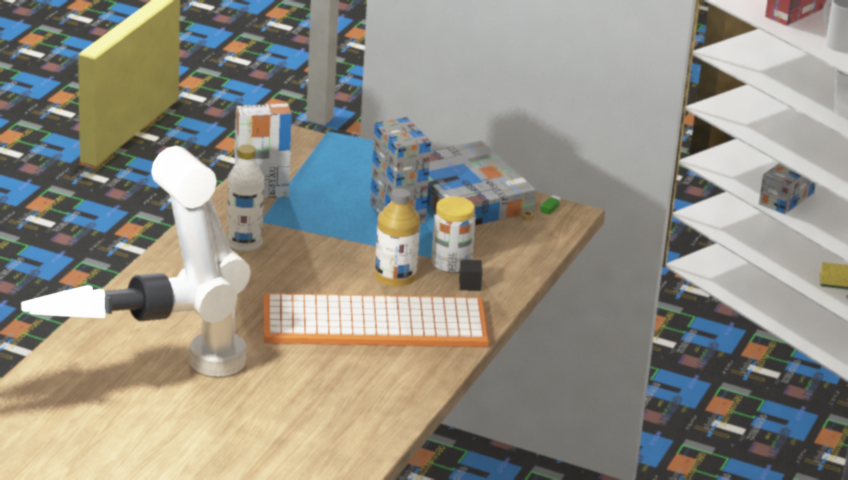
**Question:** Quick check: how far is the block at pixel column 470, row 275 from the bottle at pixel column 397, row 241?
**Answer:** approximately 0.14 m

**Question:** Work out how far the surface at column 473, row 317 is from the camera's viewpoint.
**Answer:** approximately 4.02 m

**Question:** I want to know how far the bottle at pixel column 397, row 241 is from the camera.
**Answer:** approximately 4.07 m

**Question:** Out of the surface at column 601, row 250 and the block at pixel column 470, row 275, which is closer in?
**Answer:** the block at pixel column 470, row 275

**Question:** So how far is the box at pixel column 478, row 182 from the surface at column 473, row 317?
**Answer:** approximately 0.39 m

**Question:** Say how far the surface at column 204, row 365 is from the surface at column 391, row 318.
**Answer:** approximately 0.33 m

